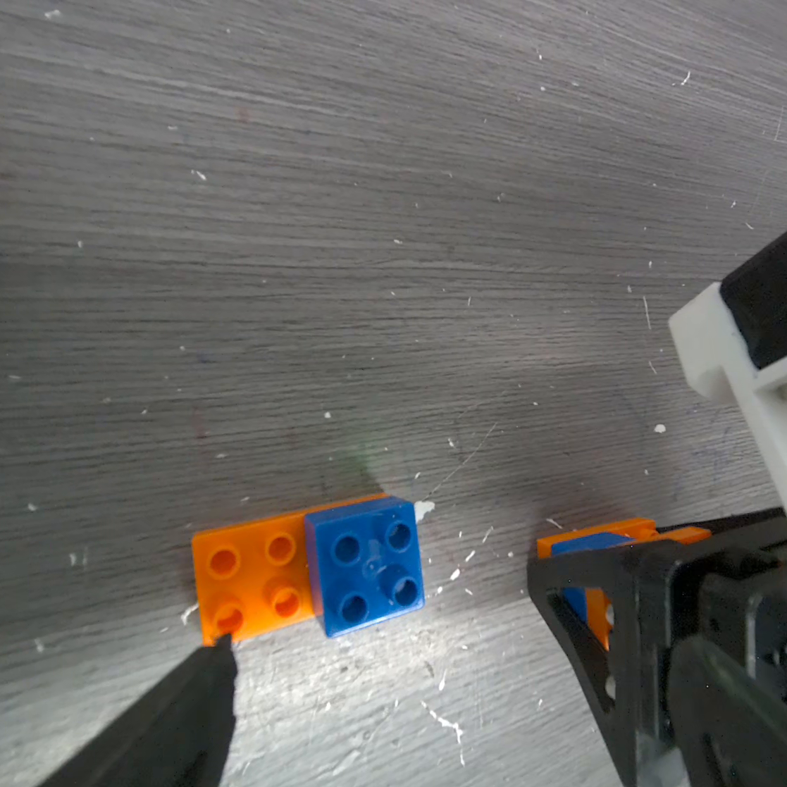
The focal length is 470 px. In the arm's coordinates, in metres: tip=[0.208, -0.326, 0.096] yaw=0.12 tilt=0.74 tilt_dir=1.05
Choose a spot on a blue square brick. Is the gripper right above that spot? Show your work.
Blue square brick: at (368, 567)
Going straight down, the gripper lands at: (364, 610)
Error right in the picture ≈ 0.002 m
Error up in the picture ≈ 0.011 m
Picture right, in the arm's axes = (cos(yaw), sin(yaw)) = (cos(0.12), sin(0.12)) = (0.993, 0.120)
Picture up, in the arm's axes = (-sin(yaw), cos(yaw)) = (-0.120, 0.993)
Move = error right * picture right + error up * picture up = 0.002 * (0.993, 0.120) + 0.011 * (-0.120, 0.993) = (0.001, 0.011) m
Goal = tip + move = (0.208, -0.326) + (0.001, 0.011) = (0.209, -0.315) m
Length of the move = sqrt(0.001^2 + 0.011^2) = 0.011 m
Lined up (within 0.02 m)? 0.011 < 0.02, so yes
